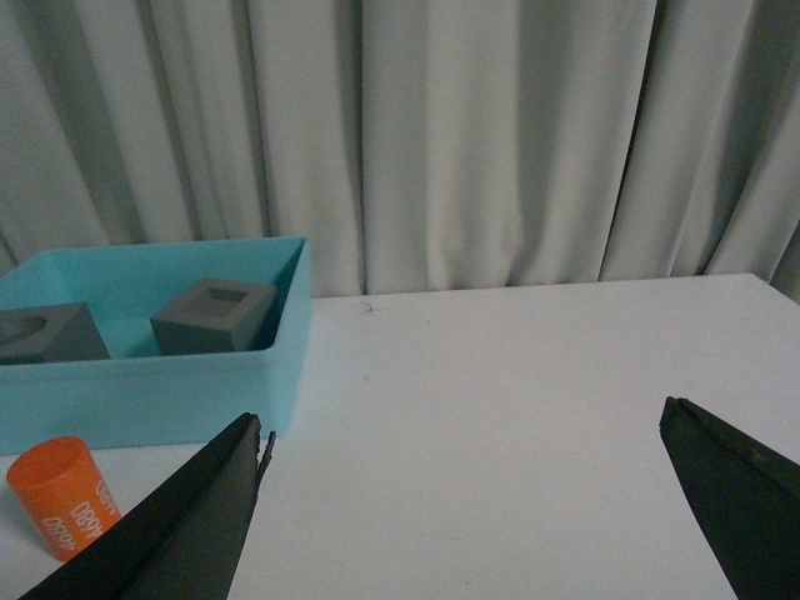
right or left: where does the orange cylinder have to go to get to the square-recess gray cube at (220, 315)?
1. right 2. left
1. right
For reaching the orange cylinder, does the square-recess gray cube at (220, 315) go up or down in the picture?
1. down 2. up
1. down
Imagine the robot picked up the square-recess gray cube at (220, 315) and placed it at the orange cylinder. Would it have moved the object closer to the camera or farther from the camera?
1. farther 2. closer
2. closer
